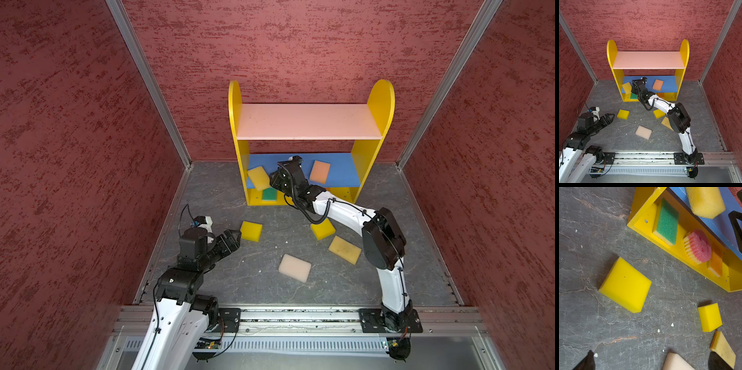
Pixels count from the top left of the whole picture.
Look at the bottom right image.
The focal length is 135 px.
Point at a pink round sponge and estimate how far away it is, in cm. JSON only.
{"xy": [697, 247], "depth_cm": 41.3}
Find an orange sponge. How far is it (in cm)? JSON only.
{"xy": [716, 264], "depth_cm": 50.8}
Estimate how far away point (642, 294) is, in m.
0.274
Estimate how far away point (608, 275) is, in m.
0.247
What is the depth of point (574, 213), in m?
0.255
